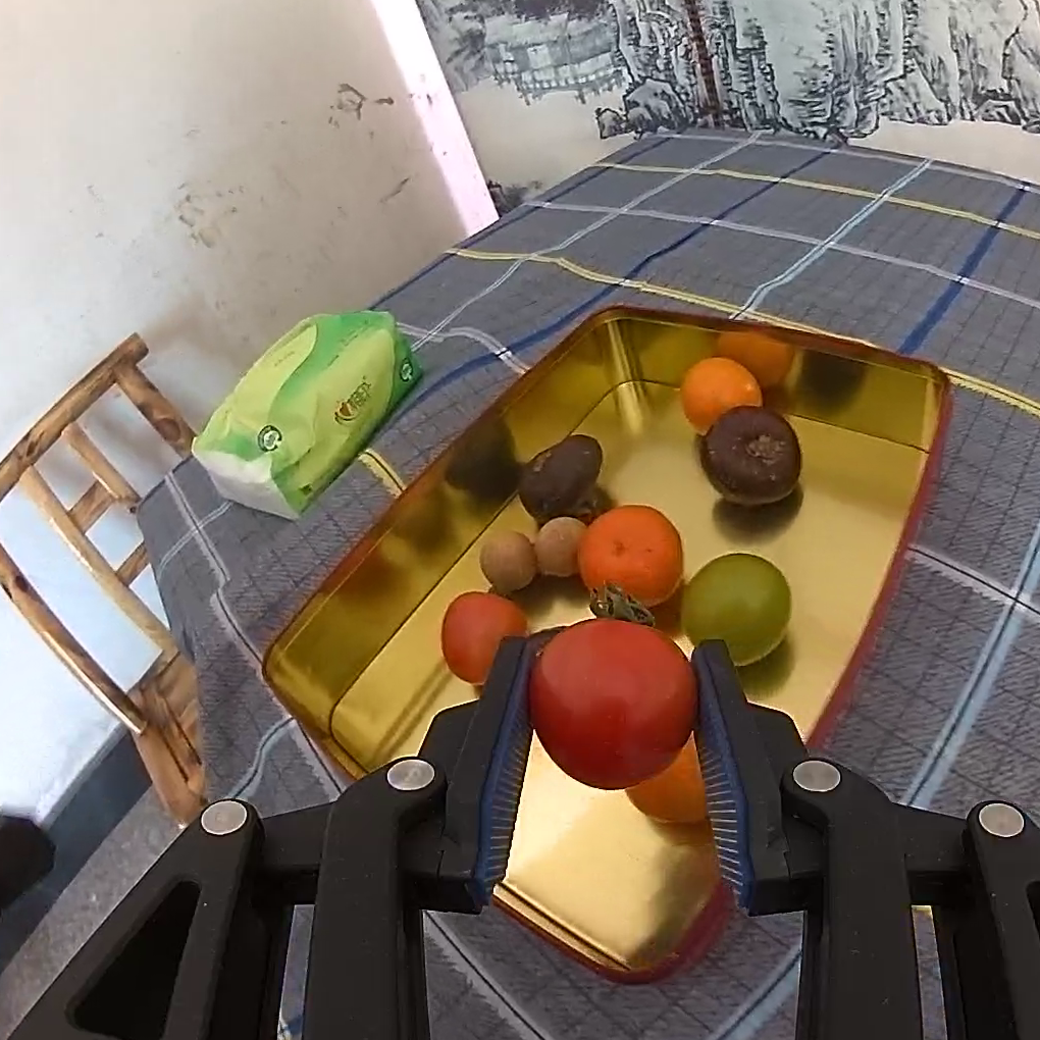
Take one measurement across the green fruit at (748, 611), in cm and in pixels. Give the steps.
Physical span: about 3.7 cm
Edge pixels: (689, 579), (786, 631)
Apparent span = sqrt((786 - 689)^2 + (631 - 579)^2) = 110 px
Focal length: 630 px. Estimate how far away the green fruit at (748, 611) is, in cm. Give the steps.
Depth = focal length * physical span / apparent span = 630 * 3.7 / 110 = 21.2 cm
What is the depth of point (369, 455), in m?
0.315
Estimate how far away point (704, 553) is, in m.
0.252
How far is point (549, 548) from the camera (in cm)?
24.5
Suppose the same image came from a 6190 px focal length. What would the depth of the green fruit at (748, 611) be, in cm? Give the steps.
Depth = focal length * physical span / apparent span = 6190 * 3.7 / 110 = 208.2 cm
